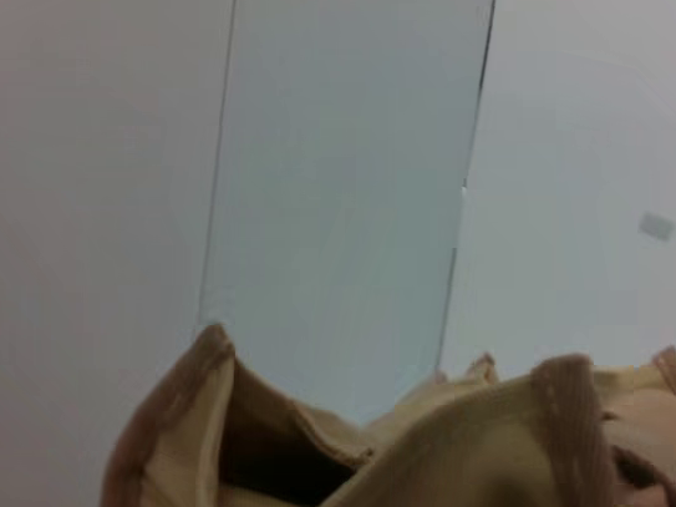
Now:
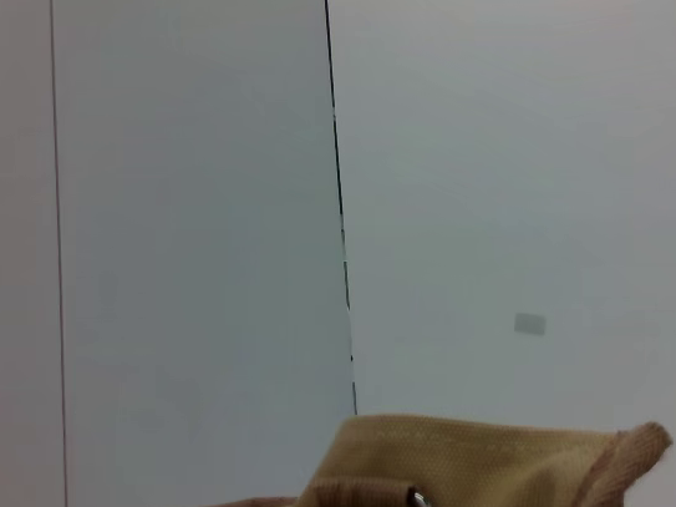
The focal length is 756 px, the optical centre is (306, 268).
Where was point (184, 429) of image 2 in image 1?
[306, 263]
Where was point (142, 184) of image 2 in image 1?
[312, 7]
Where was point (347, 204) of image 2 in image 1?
[494, 63]
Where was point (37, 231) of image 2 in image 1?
[213, 40]
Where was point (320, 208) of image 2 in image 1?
[466, 63]
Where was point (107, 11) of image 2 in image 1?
out of view
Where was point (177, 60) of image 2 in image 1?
out of view
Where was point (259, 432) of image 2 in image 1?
[366, 279]
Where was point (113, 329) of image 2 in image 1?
[263, 155]
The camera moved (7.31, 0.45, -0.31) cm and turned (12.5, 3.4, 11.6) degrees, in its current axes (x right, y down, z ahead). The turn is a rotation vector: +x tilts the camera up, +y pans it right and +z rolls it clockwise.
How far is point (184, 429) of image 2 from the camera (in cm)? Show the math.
Same point in image 1: (306, 263)
Lens distortion: small
With the camera's turn undone = (306, 263) rotated by (-12.5, -3.4, -11.6) degrees = (277, 434)
Disparity in x = 277 - 184 = 93 px
Pixels from centre = 277 - 306 = -29 px
Depth = (focal length * move right - pixels from centre * move ahead) / disparity = (756 * 7.31 - (-29) * (-0.31)) / 93 = (5526.36 - 8.99) / 93 = 5517.37 / 93 = 59.3 cm
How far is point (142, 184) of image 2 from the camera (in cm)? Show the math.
Same point in image 1: (312, 7)
Lens distortion: small
With the camera's turn undone = (312, 7) rotated by (-12.5, -3.4, -11.6) degrees = (234, 188)
Disparity in x = 234 - 142 = 92 px
Pixels from centre = 234 - 306 = -72 px
Depth = (focal length * move right - pixels from centre * move ahead) / disparity = (756 * 7.31 - (-72) * (-0.31)) / 92 = (5526.36 - 22.32) / 92 = 5504.04 / 92 = 59.8 cm
